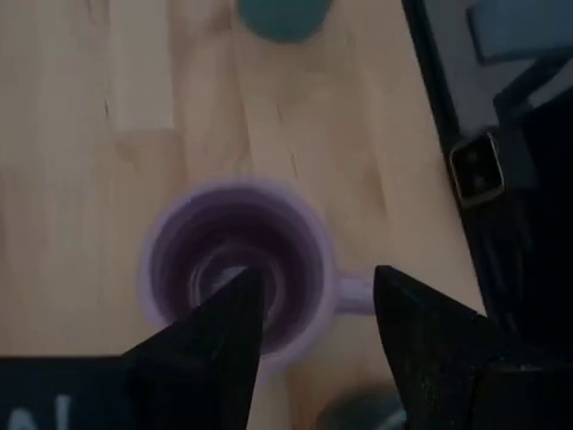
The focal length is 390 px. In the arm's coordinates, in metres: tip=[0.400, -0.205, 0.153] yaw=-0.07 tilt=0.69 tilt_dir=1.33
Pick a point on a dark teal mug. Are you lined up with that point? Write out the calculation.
Dark teal mug: at (284, 19)
Going straight down, the gripper lands at: (291, 310)
Offset right in the image ≈ 0.003 m
Offset up in the image ≈ 0.214 m
Image right, in the arm's axes = (cos(yaw), sin(yaw)) = (cos(-0.07), sin(-0.07)) = (0.998, -0.070)
Image up, in the arm's axes = (-sin(yaw), cos(yaw)) = (0.070, 0.998)
Move = offset right * image right + offset up * image up = 0.003 * (0.998, -0.070) + 0.214 * (0.070, 0.998) = (0.018, 0.213) m
Goal = tip + move = (0.400, -0.205) + (0.018, 0.213) = (0.418, 0.008) m
Length of the move = sqrt(0.018^2 + 0.213^2) = 0.214 m
Lined up (within 0.02 m)? 0.214 >= 0.02, so no
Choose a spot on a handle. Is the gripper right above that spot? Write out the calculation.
Handle: at (356, 286)
Going straight down, the gripper lands at: (291, 310)
Offset right in the image ≈ 0.028 m
Offset up in the image ≈ 0.010 m
Image right, in the arm's axes = (cos(yaw), sin(yaw)) = (cos(-0.07), sin(-0.07)) = (0.998, -0.070)
Image up, in the arm's axes = (-sin(yaw), cos(yaw)) = (0.070, 0.998)
Move = offset right * image right + offset up * image up = 0.028 * (0.998, -0.070) + 0.010 * (0.070, 0.998) = (0.029, 0.008) m
Goal = tip + move = (0.400, -0.205) + (0.029, 0.008) = (0.429, -0.197) m
Length of the move = sqrt(0.029^2 + 0.008^2) = 0.030 m
Lined up (within 0.02 m)? 0.030 >= 0.02, so no
